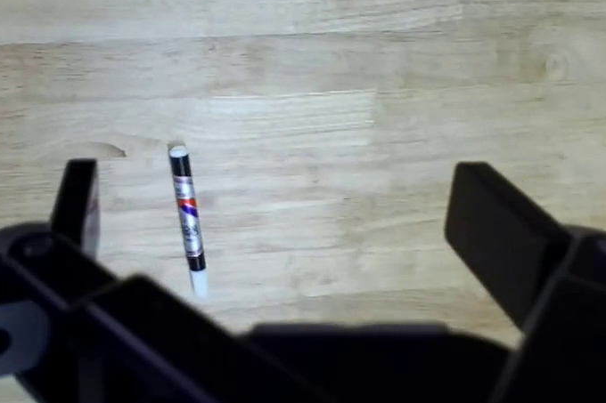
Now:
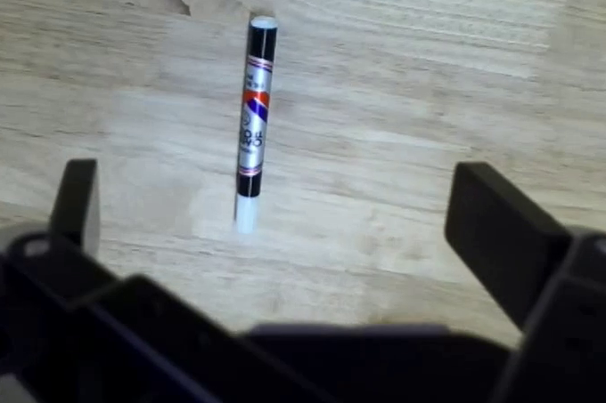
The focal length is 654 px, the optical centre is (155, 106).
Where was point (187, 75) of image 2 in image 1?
[133, 196]
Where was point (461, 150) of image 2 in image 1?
[336, 202]
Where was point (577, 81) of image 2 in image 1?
[399, 138]
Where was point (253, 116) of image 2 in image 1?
[187, 215]
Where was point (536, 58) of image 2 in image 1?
[368, 130]
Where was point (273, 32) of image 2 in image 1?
[186, 157]
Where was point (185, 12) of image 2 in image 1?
[123, 155]
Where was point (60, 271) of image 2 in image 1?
on the gripper
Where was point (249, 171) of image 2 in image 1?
[195, 253]
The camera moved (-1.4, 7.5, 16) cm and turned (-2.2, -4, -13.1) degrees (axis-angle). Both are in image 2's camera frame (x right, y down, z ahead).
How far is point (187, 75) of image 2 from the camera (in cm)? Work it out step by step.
Match in image 1: (133, 196)
Lens distortion: small
With the camera's turn undone = (133, 196) rotated by (2.2, 4, 13.1) degrees = (161, 169)
Disparity in y = 169 - 75 = 94 px
Pixels from centre = 169 - 106 = 63 px
Depth = (focal length * move down - pixels from centre * move ahead) / disparity = (654 * 7.5 - 63 * 16) / 94 = (4905 - 1008) / 94 = 3897 / 94 = 41.5 cm
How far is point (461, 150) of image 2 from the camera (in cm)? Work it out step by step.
Match in image 1: (336, 202)
Lens distortion: small
With the camera's turn undone = (336, 202) rotated by (2.2, 4, 13.1) degrees = (360, 223)
Disparity in x = 360 - 461 = -101 px
Pixels from centre = 360 - 155 = 205 px
Depth = (focal length * move right - pixels from centre * move ahead) / disparity = (654 * (-1.4) - 205 * 16) / (-101) = (-915.6 - 3280) / (-101) = -4195.6 / (-101) = 41.5 cm
